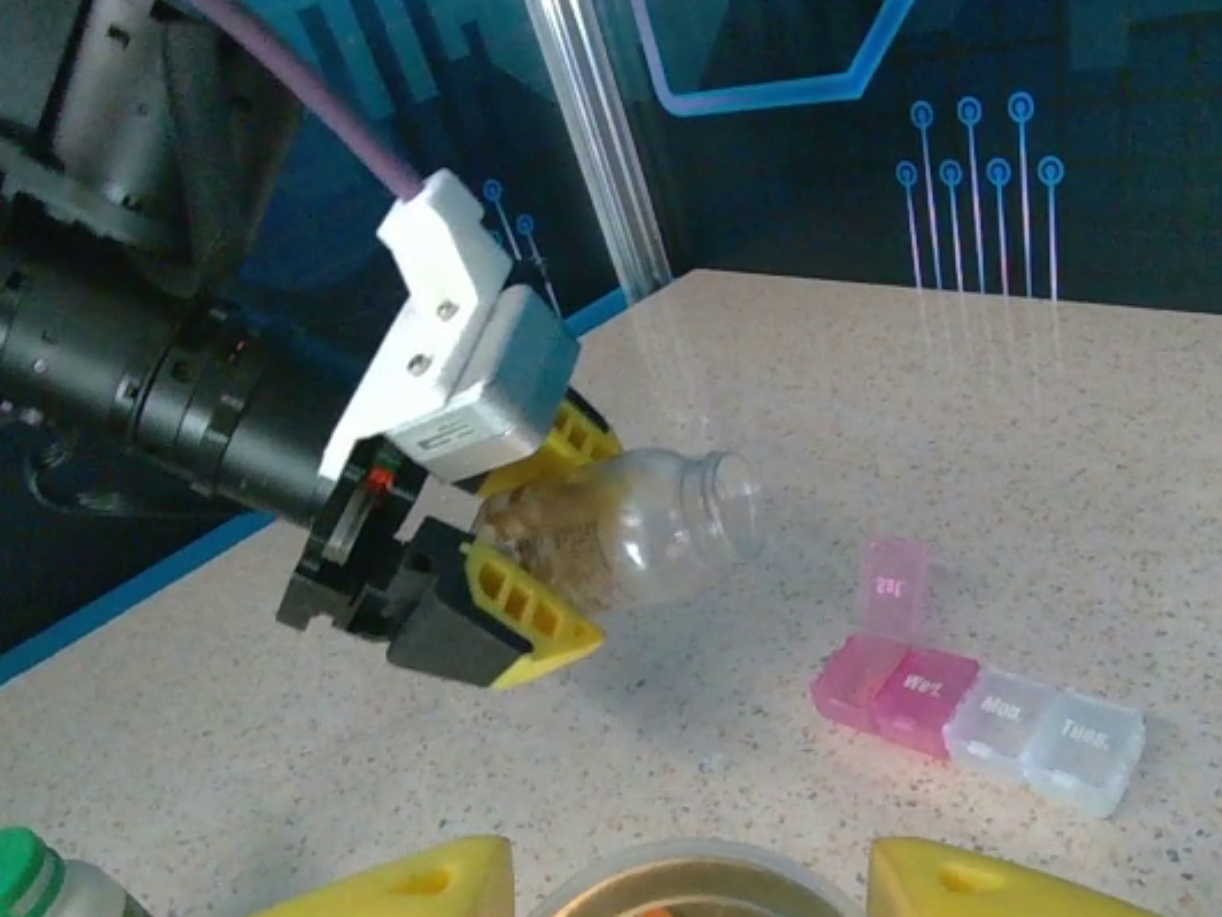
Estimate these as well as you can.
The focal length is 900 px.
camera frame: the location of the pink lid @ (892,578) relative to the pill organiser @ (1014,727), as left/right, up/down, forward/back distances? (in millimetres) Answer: left: 30 millimeters / up: 50 millimeters / forward: 54 millimeters
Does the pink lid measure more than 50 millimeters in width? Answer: no
